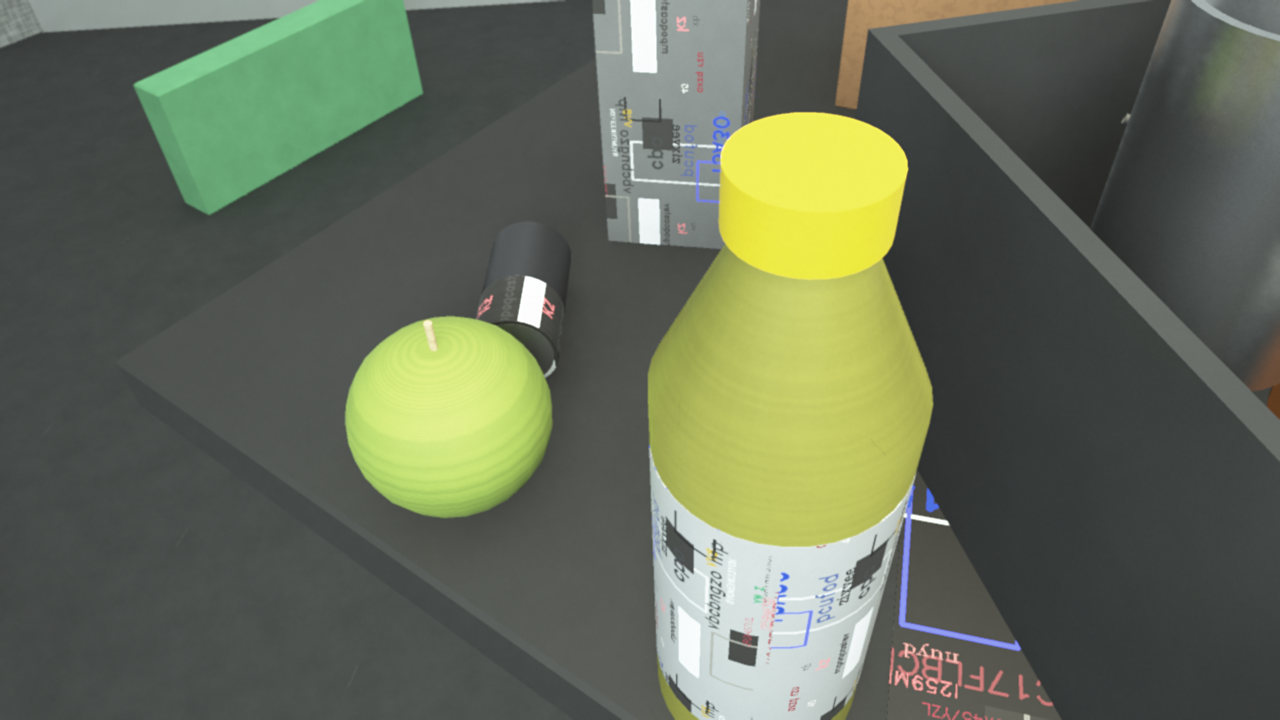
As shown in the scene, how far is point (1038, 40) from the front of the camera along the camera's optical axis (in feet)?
0.99

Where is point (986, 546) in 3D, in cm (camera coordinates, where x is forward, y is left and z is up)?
(27.9, -10.4, -5.6)

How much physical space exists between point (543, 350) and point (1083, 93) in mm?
211

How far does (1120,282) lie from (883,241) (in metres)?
0.08

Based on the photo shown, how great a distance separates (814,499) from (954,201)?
129mm

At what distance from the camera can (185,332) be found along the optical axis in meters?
0.38

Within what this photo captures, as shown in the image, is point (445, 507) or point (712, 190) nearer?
point (445, 507)

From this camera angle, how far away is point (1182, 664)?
0.657 feet

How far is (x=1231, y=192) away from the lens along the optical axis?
8.69 inches

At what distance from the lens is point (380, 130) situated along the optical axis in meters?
2.09

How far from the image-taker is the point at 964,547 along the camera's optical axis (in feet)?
0.96

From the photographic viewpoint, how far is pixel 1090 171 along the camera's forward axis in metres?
0.35

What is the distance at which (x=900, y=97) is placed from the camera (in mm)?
281

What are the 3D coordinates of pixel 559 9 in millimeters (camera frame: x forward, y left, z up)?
(2531, 220, 959)

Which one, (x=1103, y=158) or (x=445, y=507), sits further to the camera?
(x=1103, y=158)

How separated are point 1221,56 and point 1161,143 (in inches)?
1.03

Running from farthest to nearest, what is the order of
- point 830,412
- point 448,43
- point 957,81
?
point 448,43 > point 957,81 > point 830,412
